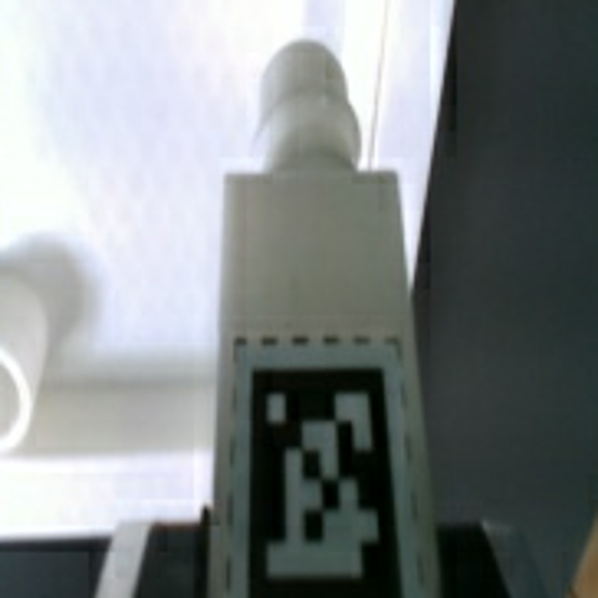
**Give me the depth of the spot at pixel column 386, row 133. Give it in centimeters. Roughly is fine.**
18

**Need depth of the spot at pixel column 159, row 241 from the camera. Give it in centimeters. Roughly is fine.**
21

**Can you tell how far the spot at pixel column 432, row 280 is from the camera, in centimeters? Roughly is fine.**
24

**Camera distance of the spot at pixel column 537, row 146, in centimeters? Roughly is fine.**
22

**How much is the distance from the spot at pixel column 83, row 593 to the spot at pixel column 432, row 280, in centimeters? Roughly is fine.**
20

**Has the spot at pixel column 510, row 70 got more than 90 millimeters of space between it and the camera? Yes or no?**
yes

